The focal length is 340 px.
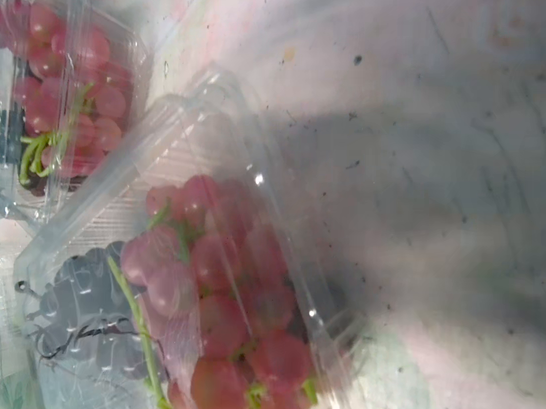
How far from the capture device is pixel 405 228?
139 millimetres

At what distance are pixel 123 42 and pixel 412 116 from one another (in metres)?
0.167

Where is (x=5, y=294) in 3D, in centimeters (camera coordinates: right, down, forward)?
(-31.8, 10.0, 35.2)

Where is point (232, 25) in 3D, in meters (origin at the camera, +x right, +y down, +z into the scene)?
(-0.022, -0.085, 0.179)

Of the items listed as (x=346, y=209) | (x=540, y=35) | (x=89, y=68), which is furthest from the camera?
(x=89, y=68)

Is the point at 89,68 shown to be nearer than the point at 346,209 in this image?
No

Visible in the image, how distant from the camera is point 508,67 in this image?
0.409 ft

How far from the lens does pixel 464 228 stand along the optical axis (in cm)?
13.0

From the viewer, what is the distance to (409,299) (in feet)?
0.452

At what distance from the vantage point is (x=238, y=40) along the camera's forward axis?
0.580 feet

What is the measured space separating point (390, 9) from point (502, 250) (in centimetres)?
9.1

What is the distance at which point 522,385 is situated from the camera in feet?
0.397

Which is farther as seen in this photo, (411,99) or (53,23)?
(53,23)

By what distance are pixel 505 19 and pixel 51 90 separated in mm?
203

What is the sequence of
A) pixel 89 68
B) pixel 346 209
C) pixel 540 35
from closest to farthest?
pixel 540 35, pixel 346 209, pixel 89 68

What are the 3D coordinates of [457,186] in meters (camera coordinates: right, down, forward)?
(0.063, -0.005, 0.131)

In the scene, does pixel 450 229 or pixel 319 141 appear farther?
pixel 319 141

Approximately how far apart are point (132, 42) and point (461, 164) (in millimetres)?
192

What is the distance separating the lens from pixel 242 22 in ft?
0.577

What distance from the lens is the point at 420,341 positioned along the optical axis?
136mm

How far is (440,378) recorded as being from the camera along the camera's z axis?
0.434ft

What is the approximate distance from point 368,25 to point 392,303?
0.339ft

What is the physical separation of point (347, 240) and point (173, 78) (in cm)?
13.5
